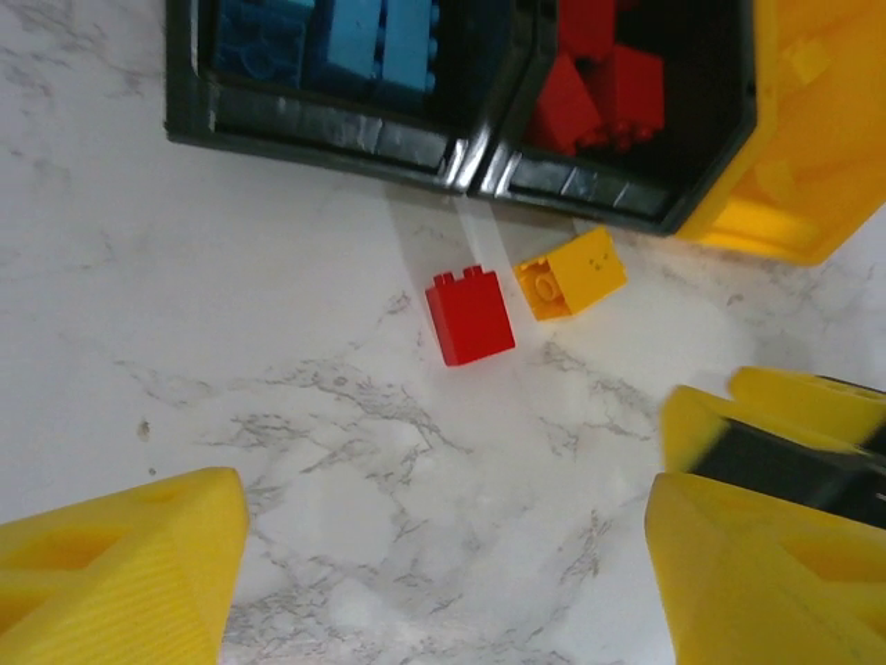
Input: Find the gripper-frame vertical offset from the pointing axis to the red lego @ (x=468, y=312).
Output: 1.7 in down
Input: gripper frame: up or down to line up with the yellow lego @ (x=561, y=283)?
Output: down
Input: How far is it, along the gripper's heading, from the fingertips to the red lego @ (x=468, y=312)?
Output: 6.0 in
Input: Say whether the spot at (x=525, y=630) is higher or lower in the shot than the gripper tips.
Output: lower
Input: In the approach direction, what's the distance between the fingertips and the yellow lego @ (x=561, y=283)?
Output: 6.4 in
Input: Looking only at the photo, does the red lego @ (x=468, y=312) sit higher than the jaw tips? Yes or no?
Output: yes
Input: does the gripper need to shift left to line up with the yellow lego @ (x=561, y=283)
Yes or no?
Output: no
